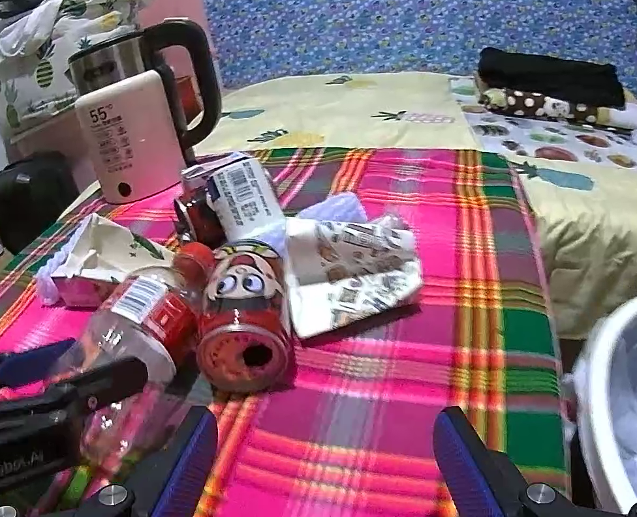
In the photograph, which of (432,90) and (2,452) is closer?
(2,452)

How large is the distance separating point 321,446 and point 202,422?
0.316 feet

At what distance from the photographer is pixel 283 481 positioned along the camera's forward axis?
16.4 cm

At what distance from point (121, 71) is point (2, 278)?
0.29 metres

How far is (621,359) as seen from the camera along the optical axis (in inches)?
8.58

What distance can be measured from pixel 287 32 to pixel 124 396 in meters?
1.49

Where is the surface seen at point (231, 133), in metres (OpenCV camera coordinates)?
(-0.214, -0.315, 0.958)

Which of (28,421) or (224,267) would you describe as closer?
(28,421)

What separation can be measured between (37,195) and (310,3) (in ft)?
3.59

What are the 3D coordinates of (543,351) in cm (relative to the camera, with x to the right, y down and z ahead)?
(13.3, 5.1, 20.6)

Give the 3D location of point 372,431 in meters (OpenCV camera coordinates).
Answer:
(0.027, 0.083, 0.181)

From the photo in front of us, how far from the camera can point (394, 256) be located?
0.25 m

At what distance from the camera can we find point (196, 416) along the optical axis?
0.331 feet

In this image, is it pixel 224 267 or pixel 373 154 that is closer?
pixel 224 267

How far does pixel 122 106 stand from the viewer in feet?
1.39

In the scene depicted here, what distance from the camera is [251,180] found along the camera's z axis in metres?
0.30

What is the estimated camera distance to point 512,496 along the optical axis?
67mm

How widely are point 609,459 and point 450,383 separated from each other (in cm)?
9.6

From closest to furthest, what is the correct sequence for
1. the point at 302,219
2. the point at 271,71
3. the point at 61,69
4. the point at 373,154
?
1. the point at 302,219
2. the point at 373,154
3. the point at 61,69
4. the point at 271,71

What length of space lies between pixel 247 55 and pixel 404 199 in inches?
52.48

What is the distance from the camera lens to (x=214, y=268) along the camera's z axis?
0.790 ft

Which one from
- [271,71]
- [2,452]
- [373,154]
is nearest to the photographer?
[2,452]

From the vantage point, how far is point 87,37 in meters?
0.86
